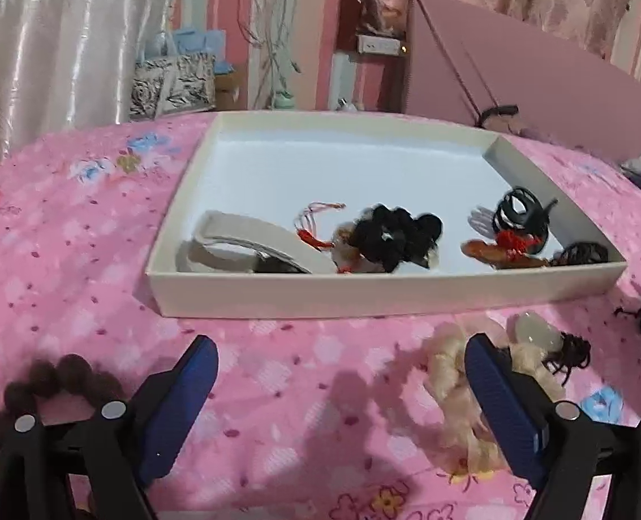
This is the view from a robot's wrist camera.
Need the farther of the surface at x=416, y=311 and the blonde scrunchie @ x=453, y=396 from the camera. surface at x=416, y=311
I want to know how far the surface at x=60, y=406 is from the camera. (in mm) 120
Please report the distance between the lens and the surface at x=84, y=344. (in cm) 15
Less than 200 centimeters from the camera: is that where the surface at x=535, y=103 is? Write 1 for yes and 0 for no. 1
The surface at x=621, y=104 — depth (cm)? 111
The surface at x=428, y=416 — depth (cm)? 14
